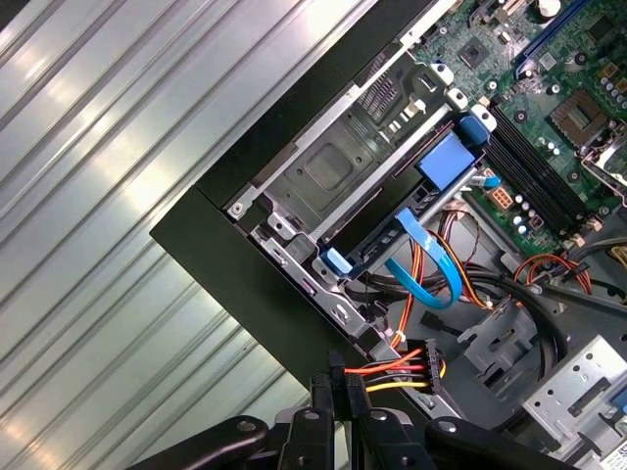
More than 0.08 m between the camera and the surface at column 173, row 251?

Yes.

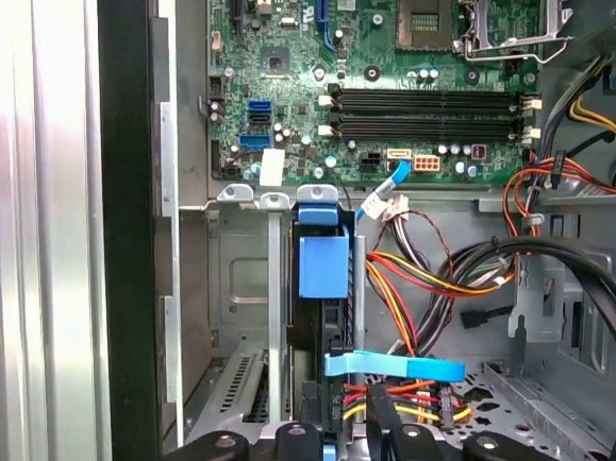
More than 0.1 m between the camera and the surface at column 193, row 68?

Yes.

